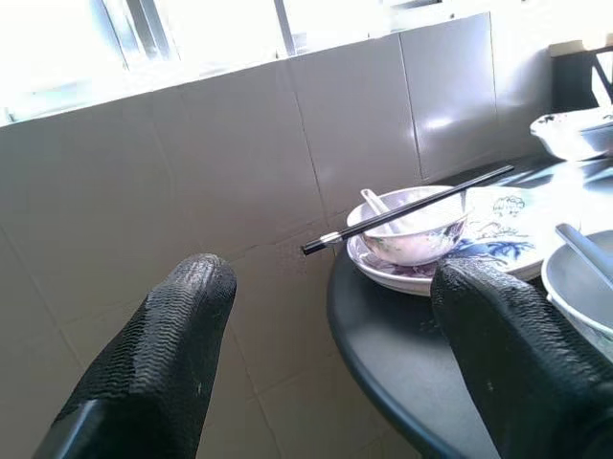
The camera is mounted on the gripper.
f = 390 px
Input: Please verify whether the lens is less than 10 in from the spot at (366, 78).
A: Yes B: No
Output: B
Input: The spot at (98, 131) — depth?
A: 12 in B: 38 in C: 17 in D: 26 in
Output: C
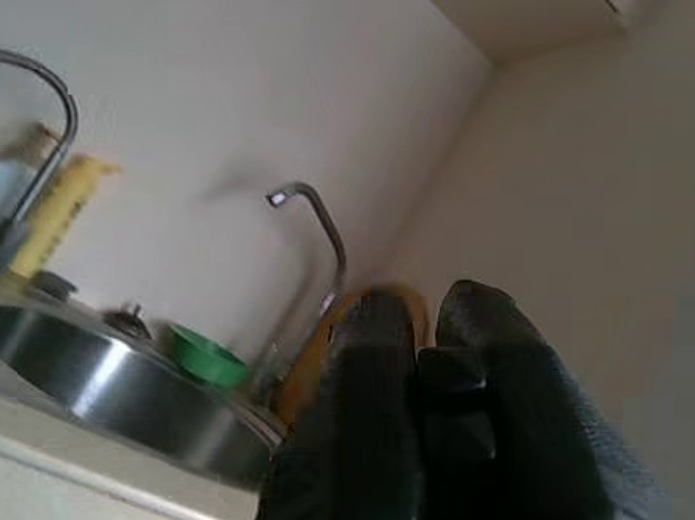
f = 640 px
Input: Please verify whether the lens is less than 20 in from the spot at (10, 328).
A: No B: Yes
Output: A
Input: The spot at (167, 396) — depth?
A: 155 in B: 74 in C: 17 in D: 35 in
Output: D
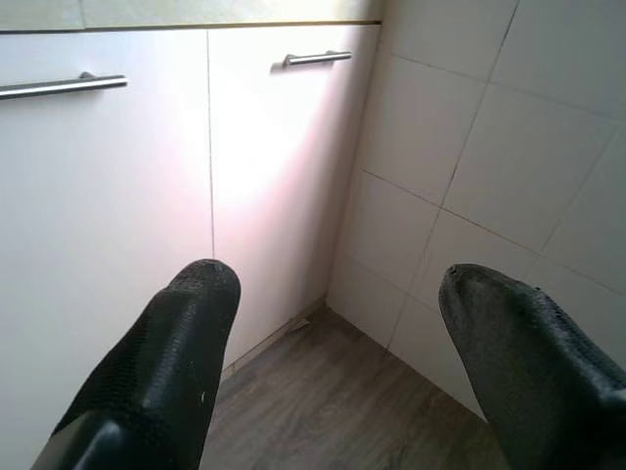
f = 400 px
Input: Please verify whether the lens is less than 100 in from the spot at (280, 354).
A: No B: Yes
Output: B
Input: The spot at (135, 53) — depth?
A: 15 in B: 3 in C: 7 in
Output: A
